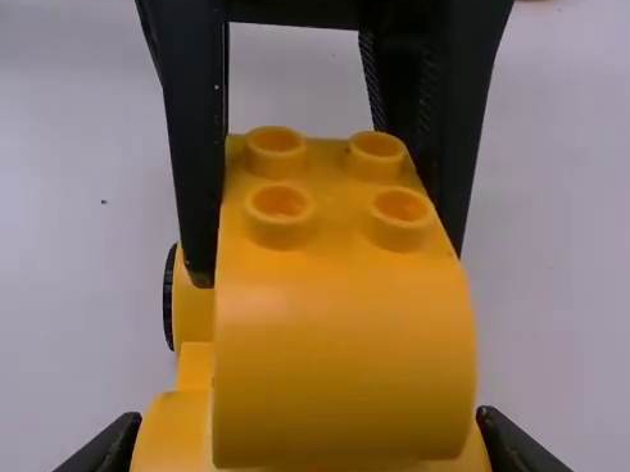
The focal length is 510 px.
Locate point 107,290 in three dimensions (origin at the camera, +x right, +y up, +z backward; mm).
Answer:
(-58, -15, -139)

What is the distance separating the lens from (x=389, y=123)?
108 mm

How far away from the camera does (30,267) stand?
5.68 inches

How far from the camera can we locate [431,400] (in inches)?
2.44

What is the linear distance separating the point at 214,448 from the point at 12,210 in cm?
13.8

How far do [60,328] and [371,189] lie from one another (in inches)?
3.73

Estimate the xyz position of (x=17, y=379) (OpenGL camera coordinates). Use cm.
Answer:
(-7.1, -3.4, -11.7)

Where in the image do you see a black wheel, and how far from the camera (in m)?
[168, 298], 0.108 m

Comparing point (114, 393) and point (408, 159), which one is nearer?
point (408, 159)

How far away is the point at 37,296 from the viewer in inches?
5.36

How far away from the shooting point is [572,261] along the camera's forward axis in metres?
0.159

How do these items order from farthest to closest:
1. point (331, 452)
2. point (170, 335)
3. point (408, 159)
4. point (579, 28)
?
point (579, 28), point (170, 335), point (408, 159), point (331, 452)

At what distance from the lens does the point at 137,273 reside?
0.145 m

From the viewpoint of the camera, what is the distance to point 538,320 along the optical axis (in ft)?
0.458

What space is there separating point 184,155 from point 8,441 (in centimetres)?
8.1

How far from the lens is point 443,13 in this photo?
0.252 feet

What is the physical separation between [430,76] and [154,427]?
0.070m

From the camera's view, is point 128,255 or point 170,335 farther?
point 128,255
